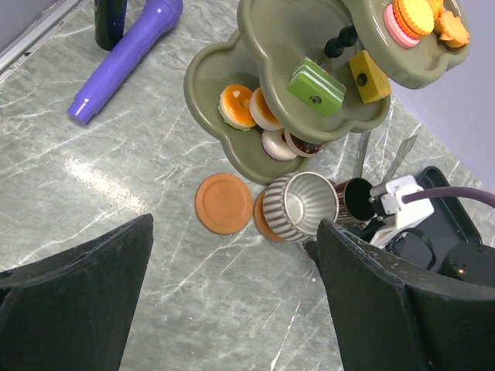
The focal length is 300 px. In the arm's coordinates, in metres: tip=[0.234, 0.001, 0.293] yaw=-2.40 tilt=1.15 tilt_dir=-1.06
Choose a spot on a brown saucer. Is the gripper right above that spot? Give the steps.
Brown saucer: pixel (224, 199)
Going straight down, the gripper lands at: (146, 241)
Gap right in the picture ≈ 0.105 m
Gap up in the picture ≈ 0.065 m
Picture right, in the arm's axes = (cos(yaw), sin(yaw)) = (cos(-2.40), sin(-2.40)) = (-0.737, -0.675)
Picture up, in the arm's axes = (-sin(yaw), cos(yaw)) = (0.675, -0.737)
Move = gap right · picture right + gap up · picture up = 0.105 · (-0.737, -0.675) + 0.065 · (0.675, -0.737) = (-0.034, -0.119) m
Target = tip + move = (0.234, 0.001) + (-0.034, -0.119) = (0.200, -0.118) m
Distance to move = √((-0.034)² + (-0.119)²) = 0.124 m
Lined up (within 0.02 m)? 0.124 ≥ 0.02, so no
